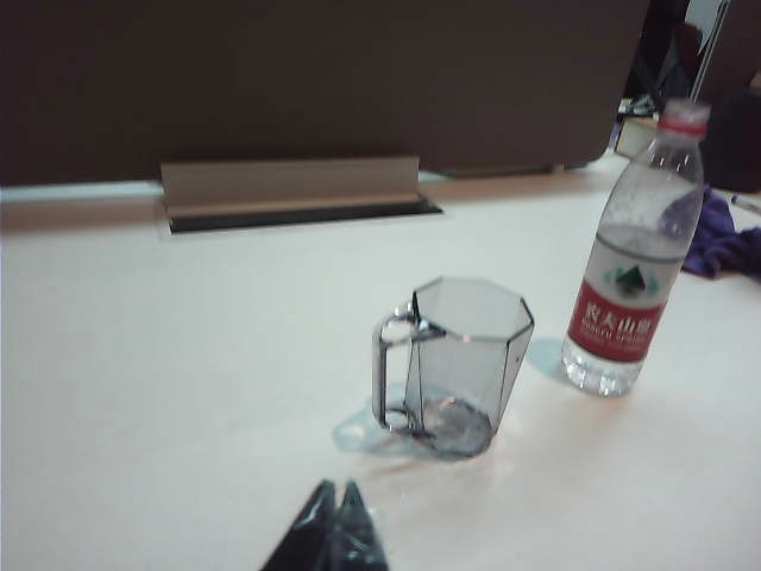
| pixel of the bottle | (630, 255) |
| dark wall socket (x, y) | Dark wall socket not found. |
